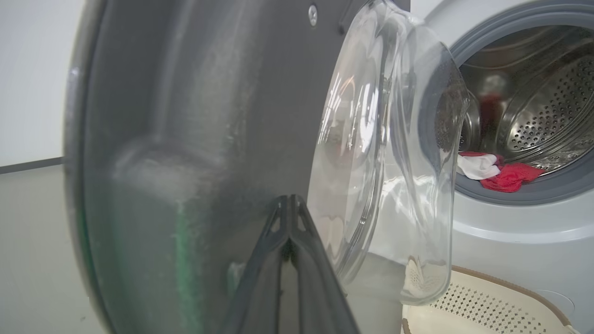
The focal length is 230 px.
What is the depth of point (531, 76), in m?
0.560
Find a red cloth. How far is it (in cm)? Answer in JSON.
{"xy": [518, 173], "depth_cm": 43.5}
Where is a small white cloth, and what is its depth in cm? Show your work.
Location: (477, 167)
Edges: (477, 156), (478, 179)
Apparent size = sqrt((478 - 477)^2 + (179 - 156)^2) = 23 px
Actual size ≈ 5.1 cm
Depth = focal length * actual size / apparent size = 230 * 5.1 / 23 = 51.0 cm
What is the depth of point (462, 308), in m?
0.528
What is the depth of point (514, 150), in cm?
65.5
